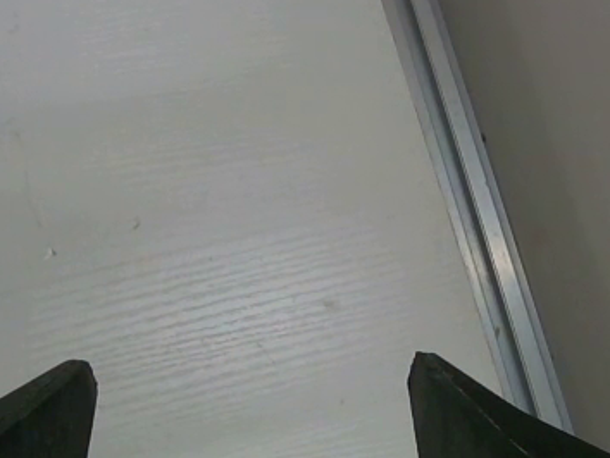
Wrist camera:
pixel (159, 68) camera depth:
32.4 centimetres
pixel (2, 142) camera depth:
30.1 centimetres
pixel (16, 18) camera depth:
32.3 centimetres
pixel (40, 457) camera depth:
11.0 centimetres
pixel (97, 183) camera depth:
30.1 centimetres
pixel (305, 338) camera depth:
28.9 centimetres
